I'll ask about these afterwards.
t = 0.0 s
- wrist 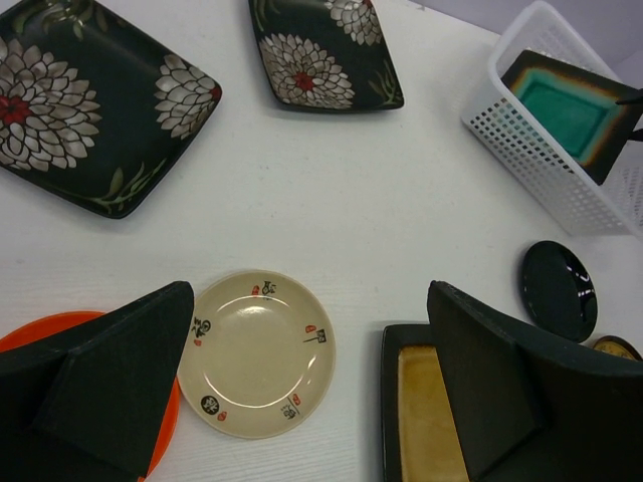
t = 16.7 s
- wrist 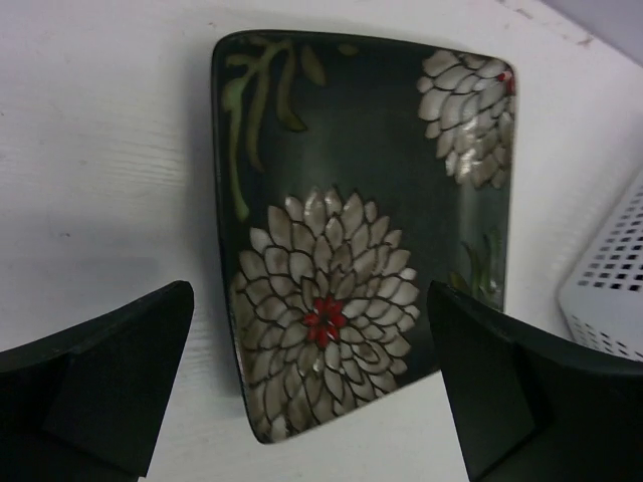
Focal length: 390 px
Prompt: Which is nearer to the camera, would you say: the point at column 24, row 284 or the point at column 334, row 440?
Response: The point at column 24, row 284

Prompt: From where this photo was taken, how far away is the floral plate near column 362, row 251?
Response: 21.7 cm

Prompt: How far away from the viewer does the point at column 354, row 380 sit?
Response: 22.4 cm

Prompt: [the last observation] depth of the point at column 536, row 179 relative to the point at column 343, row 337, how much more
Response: 7.5 cm

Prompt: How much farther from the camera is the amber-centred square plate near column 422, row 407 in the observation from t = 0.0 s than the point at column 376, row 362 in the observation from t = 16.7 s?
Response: 19.3 cm

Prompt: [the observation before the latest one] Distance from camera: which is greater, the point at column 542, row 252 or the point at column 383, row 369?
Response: The point at column 542, row 252

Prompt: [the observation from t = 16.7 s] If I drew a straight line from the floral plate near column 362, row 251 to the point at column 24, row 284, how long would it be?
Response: 15.2 cm

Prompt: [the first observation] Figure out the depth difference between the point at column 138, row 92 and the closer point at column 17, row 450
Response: 32.2 cm

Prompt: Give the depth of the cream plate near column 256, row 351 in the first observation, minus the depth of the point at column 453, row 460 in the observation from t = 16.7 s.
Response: 5.9 cm

